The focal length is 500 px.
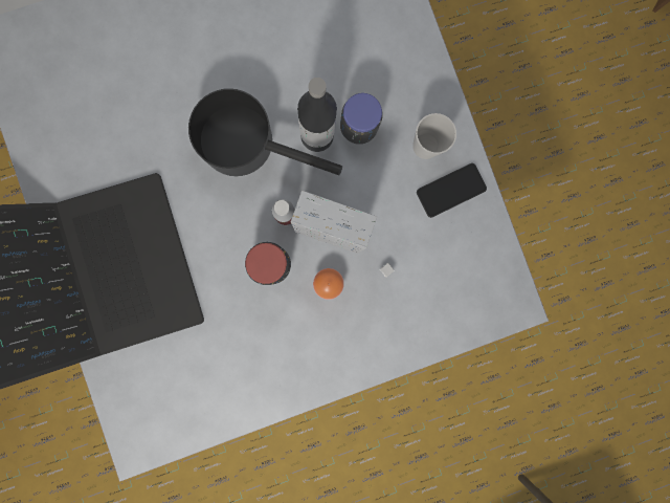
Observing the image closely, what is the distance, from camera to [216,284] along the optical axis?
44.55 inches

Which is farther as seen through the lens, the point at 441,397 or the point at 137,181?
the point at 441,397

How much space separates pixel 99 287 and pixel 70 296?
2.34 inches

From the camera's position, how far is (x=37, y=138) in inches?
44.63

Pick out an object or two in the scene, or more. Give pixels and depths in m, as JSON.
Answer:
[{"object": "bottle", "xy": [317, 116], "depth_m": 0.941}, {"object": "pot", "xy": [240, 135], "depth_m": 1.146}, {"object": "cup", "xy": [433, 135], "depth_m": 1.157}, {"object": "box", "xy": [332, 222], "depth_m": 0.930}]

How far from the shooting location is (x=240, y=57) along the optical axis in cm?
116.0

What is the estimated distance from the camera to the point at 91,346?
1091 mm

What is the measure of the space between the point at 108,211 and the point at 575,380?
1.695 meters

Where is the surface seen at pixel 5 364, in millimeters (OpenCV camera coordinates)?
(-616, 211, 943)

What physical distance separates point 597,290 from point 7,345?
1.869m

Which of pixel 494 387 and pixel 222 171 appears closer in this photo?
pixel 222 171

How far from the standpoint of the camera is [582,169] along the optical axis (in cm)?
192.4

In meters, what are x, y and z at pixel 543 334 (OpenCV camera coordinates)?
(0.782, 0.312, 1.887)

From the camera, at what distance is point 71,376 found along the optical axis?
1.818 m

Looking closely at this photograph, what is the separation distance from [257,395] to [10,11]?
40.72 inches

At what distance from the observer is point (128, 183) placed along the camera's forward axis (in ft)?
3.687

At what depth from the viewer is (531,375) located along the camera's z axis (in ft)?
6.160

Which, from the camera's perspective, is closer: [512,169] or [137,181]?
[137,181]
